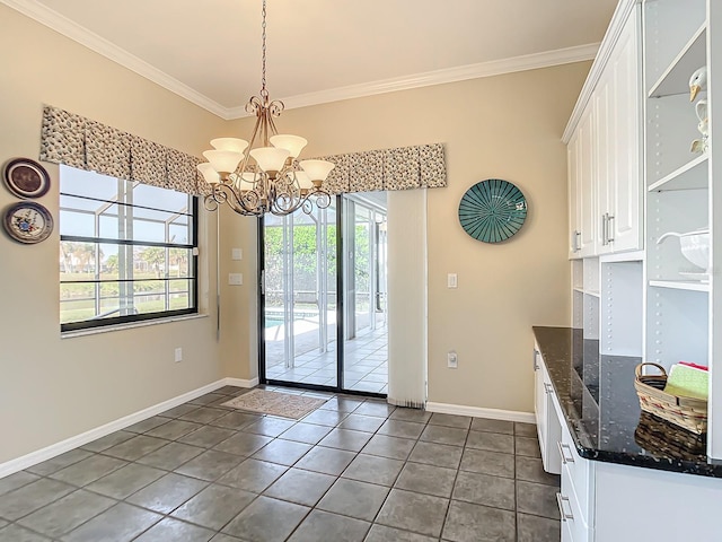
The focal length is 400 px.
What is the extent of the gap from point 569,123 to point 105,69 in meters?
3.49

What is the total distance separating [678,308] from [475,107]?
96.3 inches

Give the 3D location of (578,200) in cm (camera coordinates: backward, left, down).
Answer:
(-273, -149, -48)

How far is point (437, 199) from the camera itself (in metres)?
3.49

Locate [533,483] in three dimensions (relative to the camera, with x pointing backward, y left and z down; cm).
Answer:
(-232, -101, 124)

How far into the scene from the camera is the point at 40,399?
2629 millimetres

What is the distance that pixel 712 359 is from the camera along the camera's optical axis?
1004mm

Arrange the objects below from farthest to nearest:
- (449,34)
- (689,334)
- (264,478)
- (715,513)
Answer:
(449,34) > (264,478) > (689,334) > (715,513)

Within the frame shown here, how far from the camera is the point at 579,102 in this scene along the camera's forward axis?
2482 mm

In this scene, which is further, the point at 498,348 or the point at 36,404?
the point at 498,348

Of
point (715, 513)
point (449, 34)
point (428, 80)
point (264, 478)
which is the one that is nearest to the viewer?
point (715, 513)

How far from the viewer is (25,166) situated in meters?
2.54

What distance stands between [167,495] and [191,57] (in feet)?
10.2

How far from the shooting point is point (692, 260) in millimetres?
1189

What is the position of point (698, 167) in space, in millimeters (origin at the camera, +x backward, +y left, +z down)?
(-1212, -1032, -315)

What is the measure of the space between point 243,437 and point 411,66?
3254 mm

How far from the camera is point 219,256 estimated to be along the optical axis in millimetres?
4234

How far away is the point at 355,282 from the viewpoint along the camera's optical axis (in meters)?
4.24

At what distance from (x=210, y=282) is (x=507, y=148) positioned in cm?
312

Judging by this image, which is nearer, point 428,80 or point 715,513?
point 715,513

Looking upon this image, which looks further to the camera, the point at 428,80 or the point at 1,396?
the point at 428,80

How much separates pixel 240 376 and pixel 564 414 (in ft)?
11.7

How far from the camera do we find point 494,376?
3.36 m
